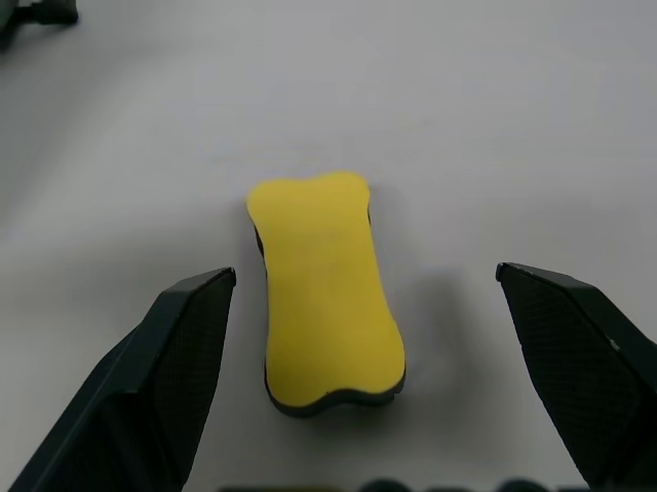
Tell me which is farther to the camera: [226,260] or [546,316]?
[226,260]

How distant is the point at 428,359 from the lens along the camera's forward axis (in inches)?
4.31

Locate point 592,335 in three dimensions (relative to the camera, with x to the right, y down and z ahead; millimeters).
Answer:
(45, 15, 67)

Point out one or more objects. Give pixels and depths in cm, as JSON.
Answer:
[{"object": "yellow eraser", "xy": [323, 292], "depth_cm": 10.5}]

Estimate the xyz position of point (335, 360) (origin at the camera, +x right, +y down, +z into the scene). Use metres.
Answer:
(0.003, 0.027, 0.095)

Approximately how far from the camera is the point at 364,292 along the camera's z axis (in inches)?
4.10

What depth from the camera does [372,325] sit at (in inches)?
3.91

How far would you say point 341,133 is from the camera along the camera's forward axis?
0.157 m

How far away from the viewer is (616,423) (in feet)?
0.205

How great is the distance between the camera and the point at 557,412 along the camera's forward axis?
0.076 meters

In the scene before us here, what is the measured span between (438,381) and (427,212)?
0.179 feet

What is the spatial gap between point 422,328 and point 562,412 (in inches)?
1.69

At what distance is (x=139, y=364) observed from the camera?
6.1 centimetres

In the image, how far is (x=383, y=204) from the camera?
13.7 centimetres

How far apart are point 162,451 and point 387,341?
2.12 inches

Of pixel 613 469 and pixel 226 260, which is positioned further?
pixel 226 260

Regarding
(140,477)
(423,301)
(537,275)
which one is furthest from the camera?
(423,301)

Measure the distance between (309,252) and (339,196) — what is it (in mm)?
21
